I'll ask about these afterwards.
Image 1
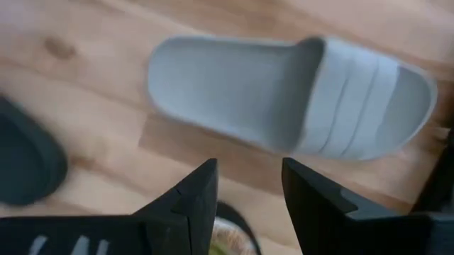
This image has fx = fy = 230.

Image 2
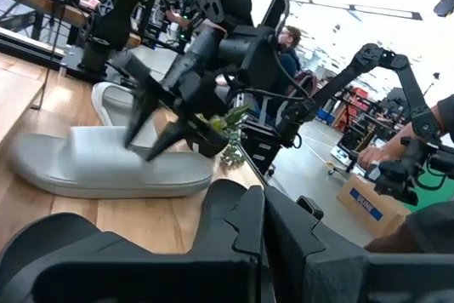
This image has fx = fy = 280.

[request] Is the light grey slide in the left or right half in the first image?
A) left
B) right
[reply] B
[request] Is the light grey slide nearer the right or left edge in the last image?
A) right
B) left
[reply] B
